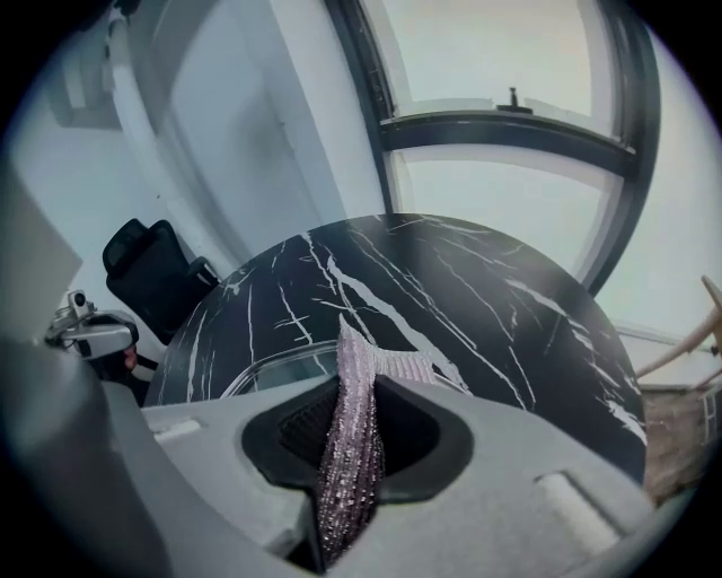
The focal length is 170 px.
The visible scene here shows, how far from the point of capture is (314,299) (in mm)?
239

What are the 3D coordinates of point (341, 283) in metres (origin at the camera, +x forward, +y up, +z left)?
(0.249, 0.008, 0.033)

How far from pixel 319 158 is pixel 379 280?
329 mm

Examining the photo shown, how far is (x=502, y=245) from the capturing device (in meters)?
0.218

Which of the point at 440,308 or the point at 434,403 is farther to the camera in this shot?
the point at 440,308

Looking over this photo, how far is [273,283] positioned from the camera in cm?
30.1

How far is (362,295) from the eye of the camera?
0.727 feet

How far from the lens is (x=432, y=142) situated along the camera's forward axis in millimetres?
421

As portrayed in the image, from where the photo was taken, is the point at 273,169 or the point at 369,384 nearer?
the point at 369,384

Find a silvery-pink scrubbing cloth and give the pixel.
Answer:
(352, 429)

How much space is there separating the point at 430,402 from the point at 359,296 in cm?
16.6

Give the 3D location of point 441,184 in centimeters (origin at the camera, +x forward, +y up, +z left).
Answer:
(54.6, 39.3, -29.4)

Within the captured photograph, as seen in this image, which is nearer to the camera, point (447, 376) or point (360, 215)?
point (447, 376)

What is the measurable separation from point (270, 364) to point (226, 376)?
80 mm

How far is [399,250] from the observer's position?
271mm

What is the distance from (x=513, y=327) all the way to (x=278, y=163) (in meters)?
0.593

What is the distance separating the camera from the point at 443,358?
141 millimetres

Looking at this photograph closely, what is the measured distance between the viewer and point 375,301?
209mm
